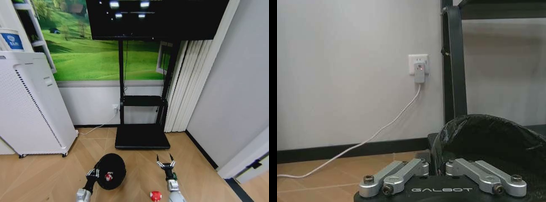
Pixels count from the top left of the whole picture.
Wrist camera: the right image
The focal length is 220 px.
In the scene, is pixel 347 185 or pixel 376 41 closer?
pixel 347 185

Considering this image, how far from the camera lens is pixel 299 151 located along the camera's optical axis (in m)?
0.96

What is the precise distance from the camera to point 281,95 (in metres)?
0.92

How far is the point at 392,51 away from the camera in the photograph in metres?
0.92

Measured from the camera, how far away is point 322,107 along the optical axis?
93.8 cm

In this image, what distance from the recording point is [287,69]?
899mm

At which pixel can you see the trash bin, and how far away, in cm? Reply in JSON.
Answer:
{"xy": [506, 147], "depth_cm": 27.2}

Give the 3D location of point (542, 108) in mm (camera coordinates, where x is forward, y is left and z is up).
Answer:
(1020, -628, -39)

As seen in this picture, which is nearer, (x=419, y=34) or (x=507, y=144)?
(x=507, y=144)

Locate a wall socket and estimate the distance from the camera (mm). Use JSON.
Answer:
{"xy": [418, 68], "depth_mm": 903}

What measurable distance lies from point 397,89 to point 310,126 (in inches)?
15.72

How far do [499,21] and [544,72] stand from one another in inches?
12.78

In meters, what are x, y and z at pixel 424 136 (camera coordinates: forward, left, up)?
(0.995, -0.060, -0.161)

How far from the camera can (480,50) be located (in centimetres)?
94.5

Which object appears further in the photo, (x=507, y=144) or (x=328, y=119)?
(x=328, y=119)

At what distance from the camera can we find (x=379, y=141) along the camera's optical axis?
98.3 cm

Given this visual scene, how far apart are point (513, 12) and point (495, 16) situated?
0.07 meters

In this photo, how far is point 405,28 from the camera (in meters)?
0.90

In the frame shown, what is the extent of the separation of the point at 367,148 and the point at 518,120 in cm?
71.0
